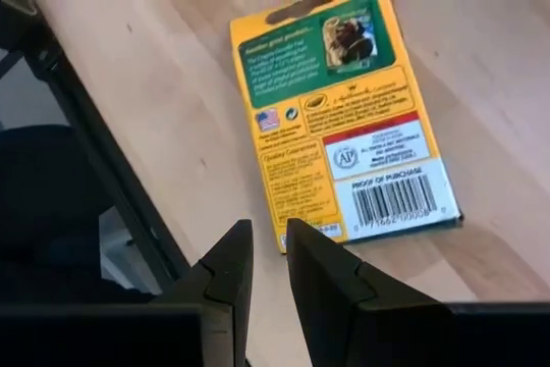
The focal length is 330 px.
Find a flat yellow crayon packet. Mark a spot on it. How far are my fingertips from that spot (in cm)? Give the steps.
Where the fingertips would meet: at (277, 240), depth ≈ 10.9 cm
Flat yellow crayon packet: at (345, 121), depth ≈ 14.4 cm
Ahead = object depth - fingertip depth = 14.4 - 10.9 = 3.5 cm
Right of the fingertips ≈ 3.3 cm
Down from the fingertips ≈ -4.6 cm
Total distance = √(ahead² + right² + down²) = √(3.5² + 3.3² + (-4.6)²) = 6.7 cm
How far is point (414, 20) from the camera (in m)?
0.142
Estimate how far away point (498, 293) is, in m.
0.127
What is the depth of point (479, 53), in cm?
13.4
